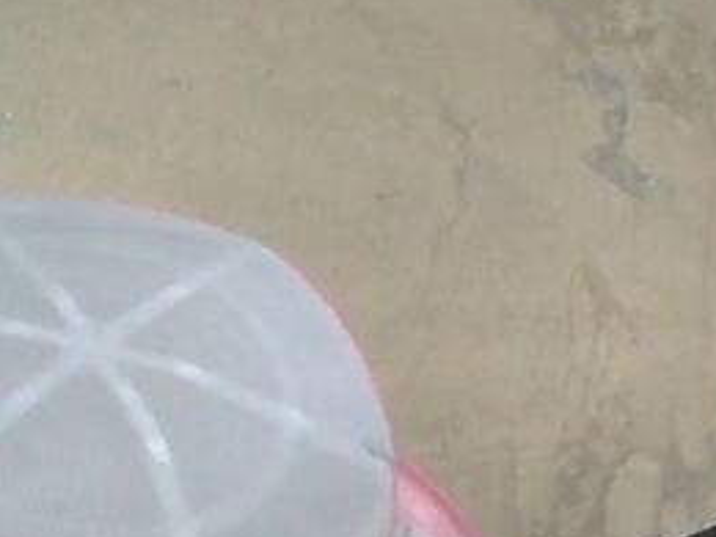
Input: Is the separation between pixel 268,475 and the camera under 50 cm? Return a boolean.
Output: True
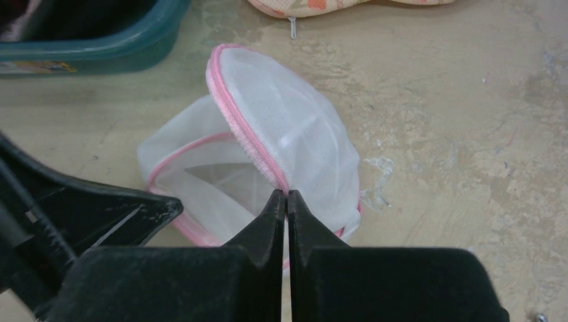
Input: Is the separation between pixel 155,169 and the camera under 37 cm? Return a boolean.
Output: True
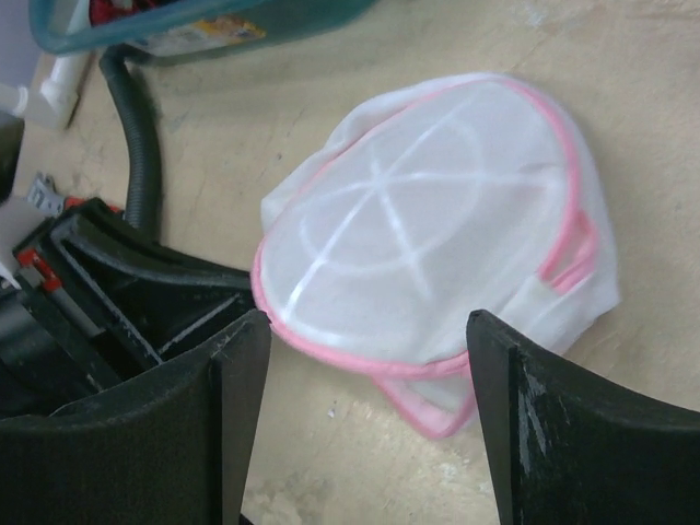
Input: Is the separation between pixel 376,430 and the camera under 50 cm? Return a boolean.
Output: True
